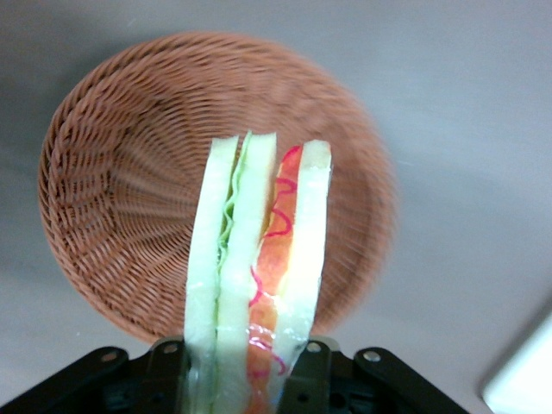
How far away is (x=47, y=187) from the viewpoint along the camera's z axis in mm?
271

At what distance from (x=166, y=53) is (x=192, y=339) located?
201 millimetres

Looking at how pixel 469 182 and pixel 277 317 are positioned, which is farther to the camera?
pixel 469 182

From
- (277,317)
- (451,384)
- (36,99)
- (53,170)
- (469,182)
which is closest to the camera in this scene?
(277,317)

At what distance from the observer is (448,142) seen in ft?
1.02

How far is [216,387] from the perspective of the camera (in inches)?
4.60

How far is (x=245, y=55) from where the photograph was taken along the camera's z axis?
0.782ft

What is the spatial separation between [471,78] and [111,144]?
32.0 centimetres

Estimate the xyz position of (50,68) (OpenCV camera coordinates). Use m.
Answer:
(-0.193, -0.121, 0.282)

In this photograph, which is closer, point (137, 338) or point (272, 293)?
point (272, 293)

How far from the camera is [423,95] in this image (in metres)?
0.29

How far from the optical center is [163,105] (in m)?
0.28

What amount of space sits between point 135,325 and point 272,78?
0.850 feet

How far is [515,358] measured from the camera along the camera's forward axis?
406mm

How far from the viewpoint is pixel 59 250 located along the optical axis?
0.29 meters

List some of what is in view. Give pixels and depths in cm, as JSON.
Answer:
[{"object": "round reddish-brown wicker basket", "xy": [112, 198], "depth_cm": 31.6}, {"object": "sandwich", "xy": [254, 275], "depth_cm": 11.4}]

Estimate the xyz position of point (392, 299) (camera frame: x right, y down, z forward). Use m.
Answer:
(0.128, 0.100, 0.377)

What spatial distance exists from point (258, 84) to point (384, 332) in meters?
0.31
